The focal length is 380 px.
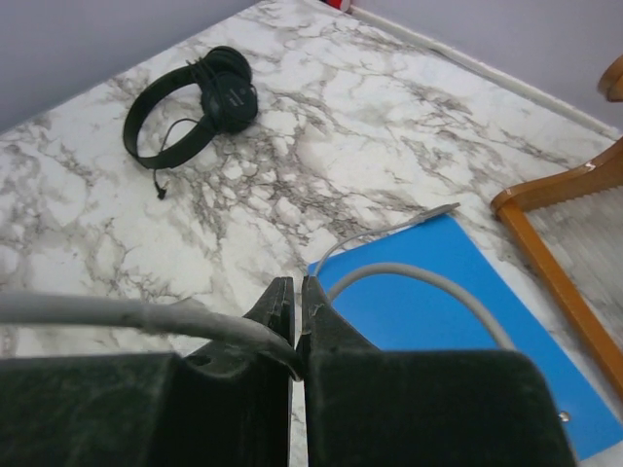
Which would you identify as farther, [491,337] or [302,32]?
[302,32]

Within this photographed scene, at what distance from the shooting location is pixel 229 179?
0.448 m

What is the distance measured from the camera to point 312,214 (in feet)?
1.358

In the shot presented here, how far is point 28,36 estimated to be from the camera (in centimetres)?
51.8

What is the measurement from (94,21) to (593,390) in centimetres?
74.3

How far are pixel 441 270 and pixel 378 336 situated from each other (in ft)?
0.295

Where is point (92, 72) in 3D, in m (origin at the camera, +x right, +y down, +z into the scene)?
(-0.350, -0.259, 0.596)

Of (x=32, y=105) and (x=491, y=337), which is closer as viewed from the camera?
(x=491, y=337)

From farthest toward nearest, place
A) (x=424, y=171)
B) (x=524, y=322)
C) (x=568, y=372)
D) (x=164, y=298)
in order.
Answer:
(x=424, y=171) > (x=164, y=298) > (x=524, y=322) > (x=568, y=372)

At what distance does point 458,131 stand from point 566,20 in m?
0.168

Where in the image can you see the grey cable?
(147, 315)

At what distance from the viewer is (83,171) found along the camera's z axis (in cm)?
47.1

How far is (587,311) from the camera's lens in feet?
1.029

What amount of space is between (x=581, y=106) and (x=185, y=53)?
57.0cm

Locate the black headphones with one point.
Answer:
[200,102]

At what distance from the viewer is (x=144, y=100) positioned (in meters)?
0.507

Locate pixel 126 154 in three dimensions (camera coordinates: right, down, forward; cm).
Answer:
(-24.0, -10.5, 48.2)

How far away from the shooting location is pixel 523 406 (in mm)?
30

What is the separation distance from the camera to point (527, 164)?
433 mm
